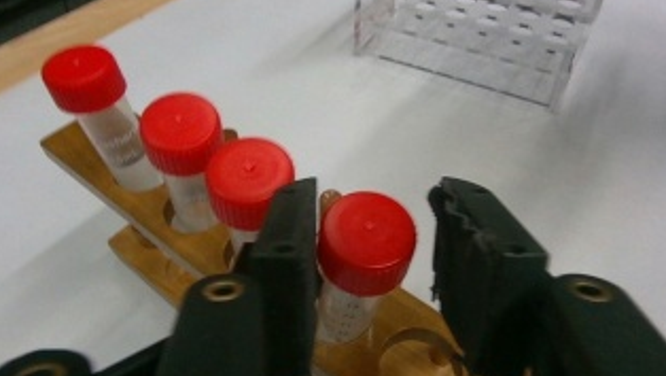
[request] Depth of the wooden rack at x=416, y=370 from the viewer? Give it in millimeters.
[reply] Estimated at 190mm.
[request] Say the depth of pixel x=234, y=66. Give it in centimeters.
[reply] 36cm.
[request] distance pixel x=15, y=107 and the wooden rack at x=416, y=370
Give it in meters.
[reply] About 0.32m, straight-line.
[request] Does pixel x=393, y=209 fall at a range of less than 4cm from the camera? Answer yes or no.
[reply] No.
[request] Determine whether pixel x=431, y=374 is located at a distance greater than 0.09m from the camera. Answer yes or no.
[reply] Yes.
